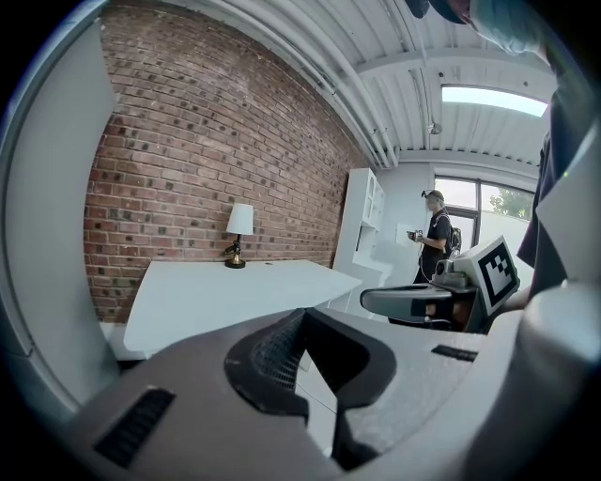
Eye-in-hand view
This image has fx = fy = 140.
**Question:** What's the depth of point (238, 272) in this frame? [meters] Answer in JSON.
**Answer:** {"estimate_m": 0.76}

**Question:** Taking 1m as the threshold, is point (427, 223) beyond it from the camera? Answer in JSON.
**Answer:** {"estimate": true}

**Question:** I'm wondering how far point (402, 252) is from point (322, 172). [meters] Answer in JSON.
**Answer:** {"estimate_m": 2.15}

**Question:** Out of point (322, 172) and point (421, 143), which one is the farther away? Answer in JSON.
**Answer:** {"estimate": "point (421, 143)"}

**Question:** So how far is point (427, 223) from point (238, 272)? [meters] Answer in JSON.
**Answer:** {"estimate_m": 3.02}

**Question:** depth from camera for point (413, 224)
[meters] Answer in JSON.
**Answer:** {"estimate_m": 2.26}

**Question:** Along the viewing direction, how far away is point (402, 252)? [meters] Answer in JSON.
**Answer:** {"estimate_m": 2.36}

